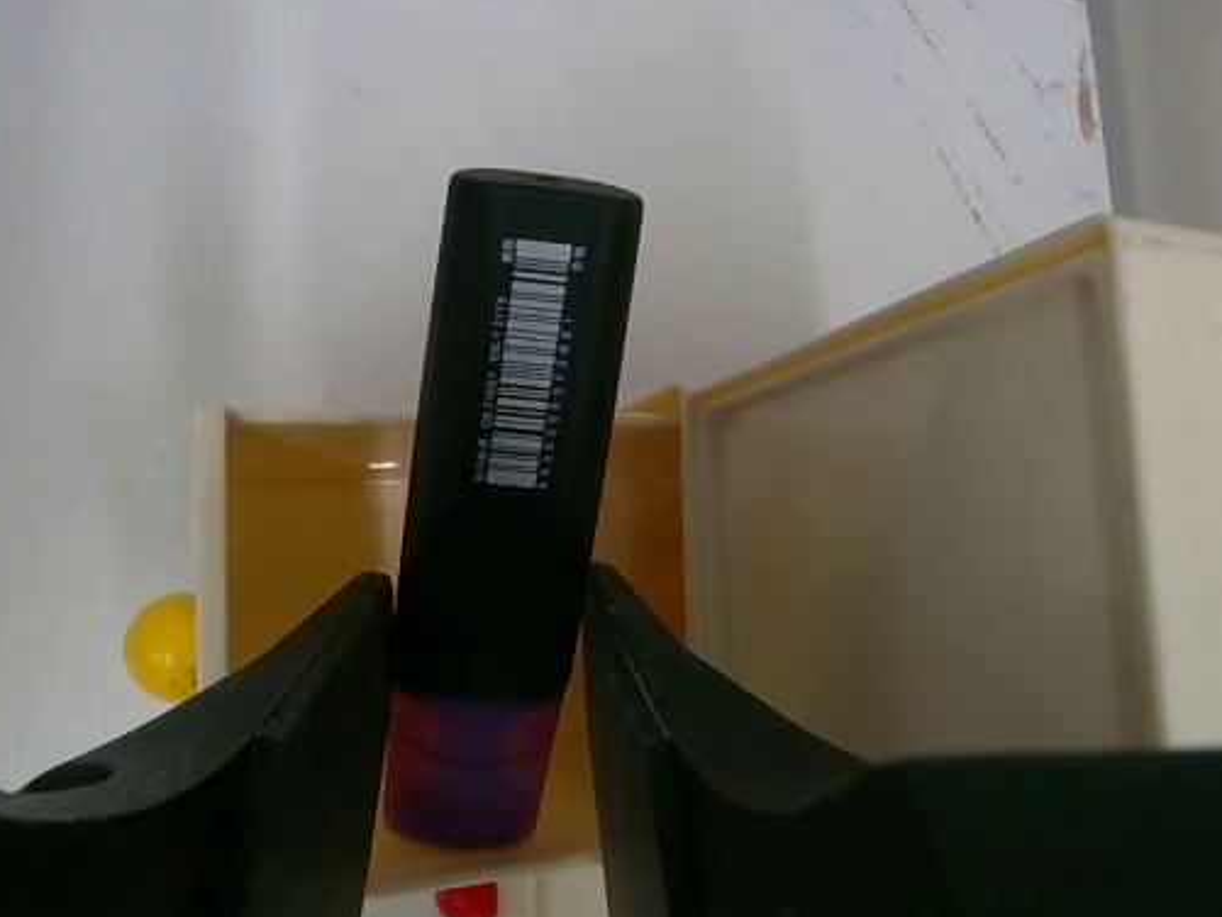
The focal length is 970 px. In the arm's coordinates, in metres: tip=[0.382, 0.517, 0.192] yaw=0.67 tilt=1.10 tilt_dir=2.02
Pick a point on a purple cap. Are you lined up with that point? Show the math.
Purple cap: pixel (464, 762)
Spot straight below the gripper: (488, 589)
Error right in the image: about -0.005 m
Error up in the image: about -0.025 m
Image right, in the arm's axes = (cos(yaw), sin(yaw)) = (cos(0.67), sin(0.67)) = (0.784, 0.621)
Image up, in the arm's axes = (-sin(yaw), cos(yaw)) = (-0.621, 0.784)
Move = error right * image right + error up * image up = -0.005 * (0.784, 0.621) + (-0.025) * (-0.621, 0.784) = (0.012, -0.023) m
New position = tip + move = (0.382, 0.517) + (0.012, -0.023) = (0.394, 0.494) m
Distance to move = sqrt(0.012^2 + (-0.023)^2) = 0.026 m
Lined up (within 0.02 m)? 0.026 >= 0.02, so no
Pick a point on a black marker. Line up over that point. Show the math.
Black marker: pixel (530, 306)
Spot straight below the gripper: (488, 589)
Error right in the image: about -0.008 m, ignoring height (the point only appears right of the landing spot because of the viewpoint)
Error up in the image: about 0.032 m
Image right, in the arm's axes = (cos(yaw), sin(yaw)) = (cos(0.67), sin(0.67)) = (0.784, 0.621)
Image up, in the arm's axes = (-sin(yaw), cos(yaw)) = (-0.621, 0.784)
Move = error right * image right + error up * image up = -0.008 * (0.784, 0.621) + 0.032 * (-0.621, 0.784) = (-0.026, 0.020) m
New position = tip + move = (0.382, 0.517) + (-0.026, 0.020) = (0.356, 0.537) m
Distance to move = sqrt((-0.026)^2 + 0.020^2) = 0.033 m
Already lined up (within 0.02 m)? 0.033 >= 0.02, so no
